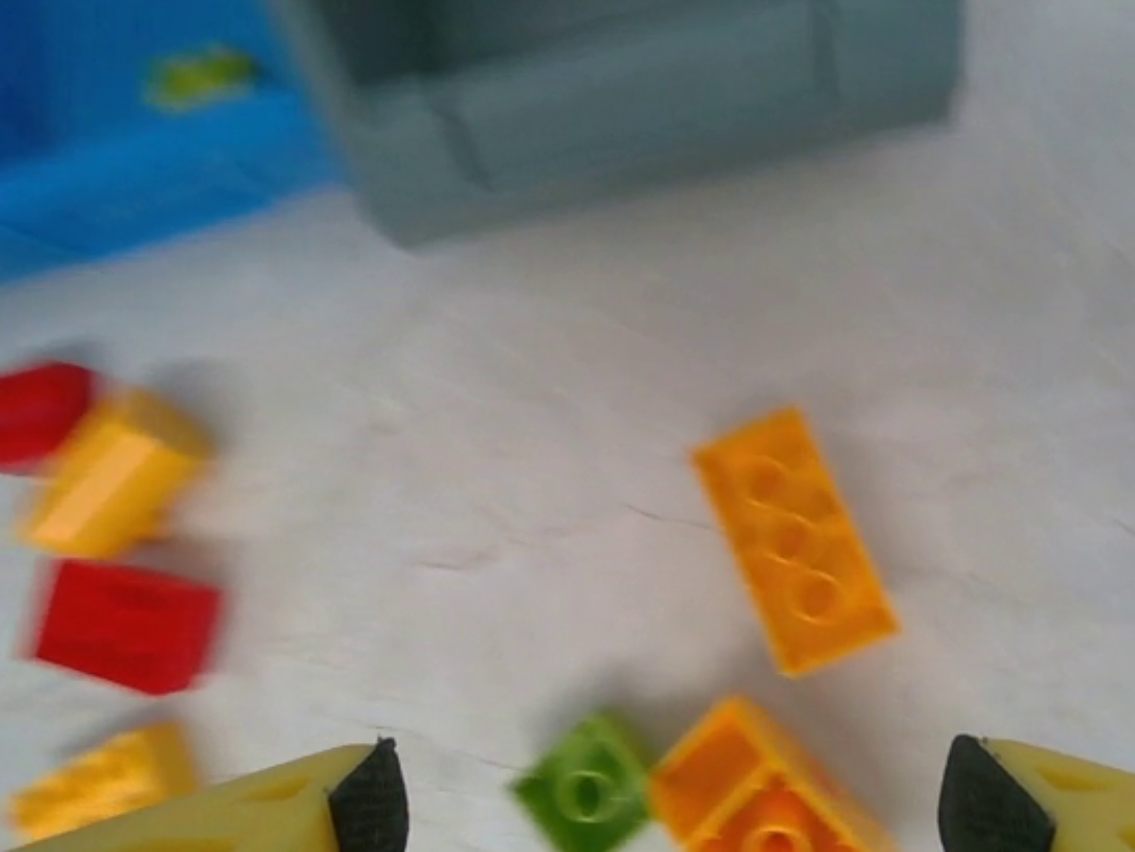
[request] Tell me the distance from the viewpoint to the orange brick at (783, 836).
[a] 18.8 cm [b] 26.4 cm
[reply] a
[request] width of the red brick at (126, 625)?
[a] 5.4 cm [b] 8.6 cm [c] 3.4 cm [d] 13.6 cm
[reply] c
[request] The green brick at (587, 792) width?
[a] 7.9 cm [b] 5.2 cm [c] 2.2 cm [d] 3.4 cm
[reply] d
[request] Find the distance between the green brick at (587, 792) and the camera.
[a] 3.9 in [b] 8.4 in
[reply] b
